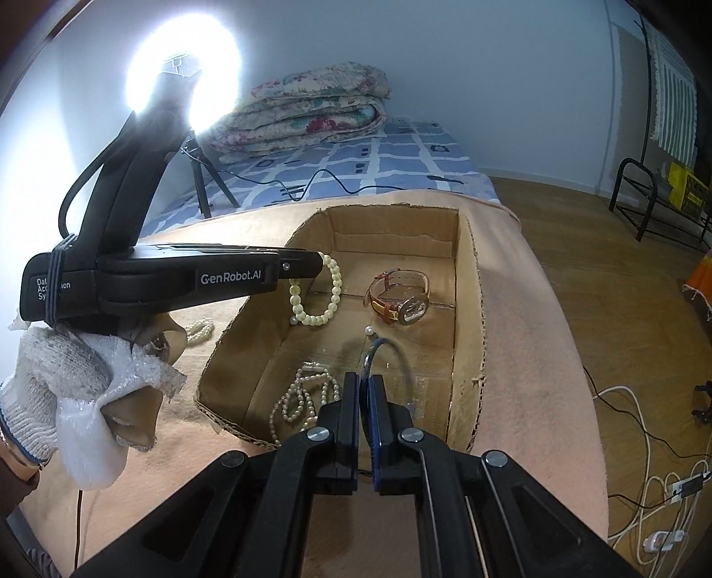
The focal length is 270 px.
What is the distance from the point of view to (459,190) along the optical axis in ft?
1.546

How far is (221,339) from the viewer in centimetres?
17.7

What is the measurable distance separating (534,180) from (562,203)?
11.79 inches

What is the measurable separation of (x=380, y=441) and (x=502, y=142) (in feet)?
5.486

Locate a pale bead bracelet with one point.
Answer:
(318, 291)

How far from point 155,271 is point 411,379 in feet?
0.598

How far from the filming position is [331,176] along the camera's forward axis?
0.608 meters

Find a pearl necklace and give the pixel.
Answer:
[302,395]

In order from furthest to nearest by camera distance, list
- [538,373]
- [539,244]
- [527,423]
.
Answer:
[539,244] > [538,373] > [527,423]

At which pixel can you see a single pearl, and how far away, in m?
(368, 329), 0.240 m

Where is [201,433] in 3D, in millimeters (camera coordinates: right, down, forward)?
(-137, 108, 193)

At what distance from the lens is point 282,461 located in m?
0.065

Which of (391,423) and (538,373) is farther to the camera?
(538,373)

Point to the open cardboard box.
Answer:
[467,285]

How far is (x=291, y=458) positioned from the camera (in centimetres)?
6.7

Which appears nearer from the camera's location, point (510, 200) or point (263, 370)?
point (263, 370)

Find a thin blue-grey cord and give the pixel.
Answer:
[369, 359]

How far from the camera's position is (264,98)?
2.424ft

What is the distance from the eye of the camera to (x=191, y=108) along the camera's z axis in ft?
0.240

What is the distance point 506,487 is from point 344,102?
106.2 cm

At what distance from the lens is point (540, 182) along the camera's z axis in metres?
1.273

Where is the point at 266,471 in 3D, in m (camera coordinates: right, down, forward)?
(-0.026, 0.047, 0.066)
